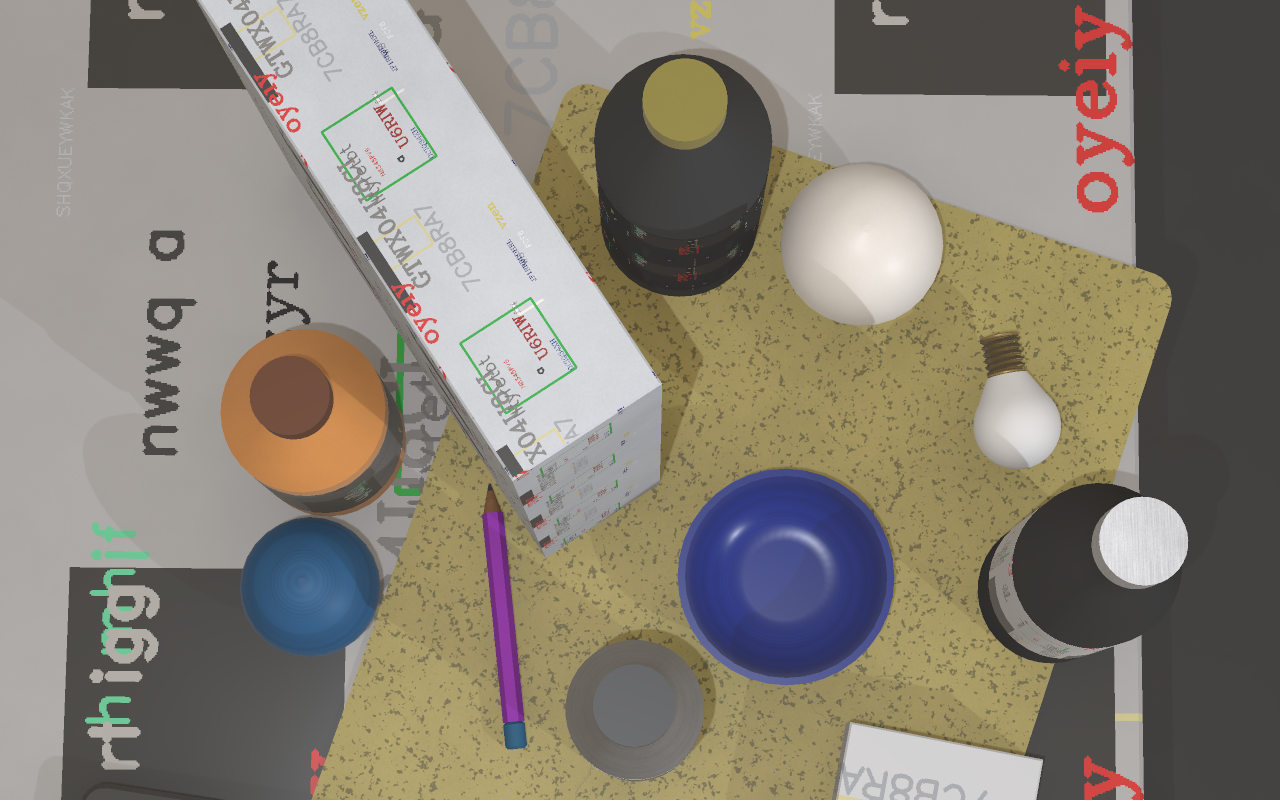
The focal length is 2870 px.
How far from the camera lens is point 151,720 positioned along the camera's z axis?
3.907 feet

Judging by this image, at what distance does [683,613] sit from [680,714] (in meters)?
0.13

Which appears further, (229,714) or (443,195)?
(229,714)

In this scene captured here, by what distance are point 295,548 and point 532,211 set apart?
0.28m

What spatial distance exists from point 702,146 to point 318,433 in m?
0.19

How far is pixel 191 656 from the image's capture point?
119.4 centimetres

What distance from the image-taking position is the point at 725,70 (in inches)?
42.11

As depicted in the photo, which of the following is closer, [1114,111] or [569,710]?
[569,710]

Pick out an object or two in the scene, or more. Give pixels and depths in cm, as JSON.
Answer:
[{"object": "ball", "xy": [310, 587], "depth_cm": 114.2}, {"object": "bowl", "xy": [786, 577], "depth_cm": 119.2}]

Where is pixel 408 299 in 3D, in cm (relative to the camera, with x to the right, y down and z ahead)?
(-7.4, -3.2, 91.9)

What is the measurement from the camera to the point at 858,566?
1188 mm

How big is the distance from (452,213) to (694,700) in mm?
250

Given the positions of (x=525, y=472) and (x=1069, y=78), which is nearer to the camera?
(x=525, y=472)

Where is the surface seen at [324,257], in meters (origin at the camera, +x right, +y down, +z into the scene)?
(-0.134, -0.060, 1.218)

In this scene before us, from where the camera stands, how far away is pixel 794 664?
3.863 feet

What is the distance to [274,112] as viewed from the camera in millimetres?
927

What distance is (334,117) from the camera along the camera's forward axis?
3.041ft

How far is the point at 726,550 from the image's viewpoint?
1.19m
